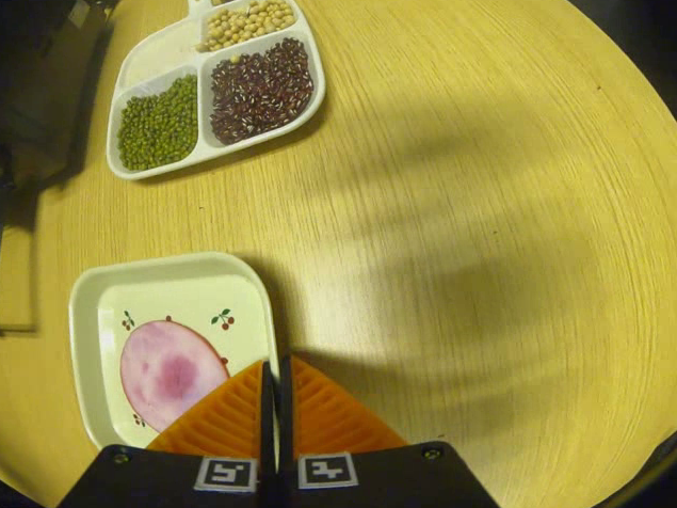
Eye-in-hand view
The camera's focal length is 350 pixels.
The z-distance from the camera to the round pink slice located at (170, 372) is 169mm.
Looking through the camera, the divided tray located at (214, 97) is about 183mm away.
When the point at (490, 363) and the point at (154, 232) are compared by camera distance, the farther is the point at (154, 232).
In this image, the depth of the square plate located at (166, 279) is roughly 175mm.
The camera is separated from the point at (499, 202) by 159mm.
